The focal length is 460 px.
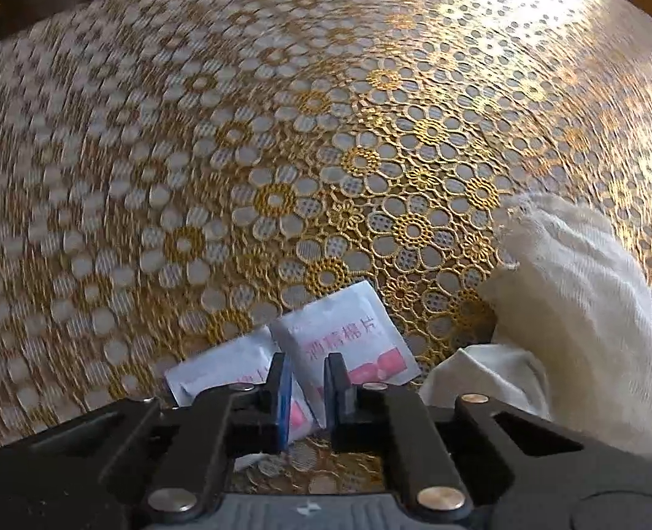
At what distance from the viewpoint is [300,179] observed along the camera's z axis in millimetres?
236

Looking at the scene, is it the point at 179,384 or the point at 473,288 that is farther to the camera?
the point at 473,288

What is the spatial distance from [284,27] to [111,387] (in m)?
0.248

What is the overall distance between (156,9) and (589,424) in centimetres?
36.7

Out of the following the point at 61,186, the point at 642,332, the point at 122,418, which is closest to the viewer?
the point at 122,418

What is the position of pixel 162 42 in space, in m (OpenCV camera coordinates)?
(-0.108, -0.149, 0.267)

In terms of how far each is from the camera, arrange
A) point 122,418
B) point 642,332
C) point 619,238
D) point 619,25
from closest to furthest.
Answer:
point 122,418 → point 642,332 → point 619,238 → point 619,25

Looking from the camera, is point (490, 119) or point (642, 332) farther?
point (490, 119)

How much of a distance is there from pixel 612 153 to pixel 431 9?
0.176 m

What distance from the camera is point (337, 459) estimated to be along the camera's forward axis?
183 mm

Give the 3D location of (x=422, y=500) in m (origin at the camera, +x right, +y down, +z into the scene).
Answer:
(0.014, 0.034, 0.059)

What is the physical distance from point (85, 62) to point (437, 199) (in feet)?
0.791

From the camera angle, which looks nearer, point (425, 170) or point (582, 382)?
point (582, 382)

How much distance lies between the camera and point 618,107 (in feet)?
0.995

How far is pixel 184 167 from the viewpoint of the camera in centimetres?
23.0

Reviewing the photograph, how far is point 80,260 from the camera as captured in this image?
203mm

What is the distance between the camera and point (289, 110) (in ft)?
0.831

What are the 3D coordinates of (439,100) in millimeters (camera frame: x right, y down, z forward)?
(73, -103, 273)

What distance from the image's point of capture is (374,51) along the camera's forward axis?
0.929 feet

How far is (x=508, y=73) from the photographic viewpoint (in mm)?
295

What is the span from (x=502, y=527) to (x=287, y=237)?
181mm

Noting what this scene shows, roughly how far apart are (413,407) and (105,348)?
15.4 cm

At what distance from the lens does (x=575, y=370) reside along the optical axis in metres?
0.172
